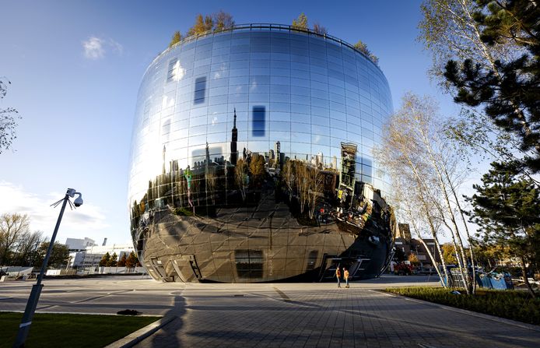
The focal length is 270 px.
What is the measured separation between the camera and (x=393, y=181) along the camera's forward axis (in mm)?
23188

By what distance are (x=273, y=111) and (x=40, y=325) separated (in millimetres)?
24472

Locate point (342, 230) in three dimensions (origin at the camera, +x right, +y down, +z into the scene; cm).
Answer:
(737, 576, 2728)

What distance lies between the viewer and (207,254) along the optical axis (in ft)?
88.9

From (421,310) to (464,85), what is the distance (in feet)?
30.3

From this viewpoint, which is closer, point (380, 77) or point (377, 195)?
point (377, 195)

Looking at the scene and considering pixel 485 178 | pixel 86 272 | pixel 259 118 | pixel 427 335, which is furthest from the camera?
pixel 86 272

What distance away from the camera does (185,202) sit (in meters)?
27.7

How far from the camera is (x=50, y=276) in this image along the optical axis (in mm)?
42312

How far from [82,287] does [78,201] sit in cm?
2208

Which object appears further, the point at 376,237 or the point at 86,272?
the point at 86,272

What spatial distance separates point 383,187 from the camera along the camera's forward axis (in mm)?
30938

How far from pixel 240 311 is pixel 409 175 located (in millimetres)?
15864

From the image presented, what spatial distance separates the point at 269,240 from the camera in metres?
26.3

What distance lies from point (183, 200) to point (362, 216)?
18.7 meters

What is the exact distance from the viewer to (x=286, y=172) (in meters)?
26.5

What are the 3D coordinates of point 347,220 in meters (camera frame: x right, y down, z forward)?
(7.86, 4.74, 27.31)

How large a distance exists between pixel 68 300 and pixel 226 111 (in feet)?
67.5

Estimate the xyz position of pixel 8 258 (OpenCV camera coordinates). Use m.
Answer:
(-65.71, 21.35, 67.75)

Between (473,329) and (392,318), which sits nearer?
(473,329)

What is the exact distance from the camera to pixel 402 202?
70.5 ft

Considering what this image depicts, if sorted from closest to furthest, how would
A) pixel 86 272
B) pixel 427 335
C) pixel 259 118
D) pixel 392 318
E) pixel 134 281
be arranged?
1. pixel 427 335
2. pixel 392 318
3. pixel 259 118
4. pixel 134 281
5. pixel 86 272

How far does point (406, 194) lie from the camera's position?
20984 mm
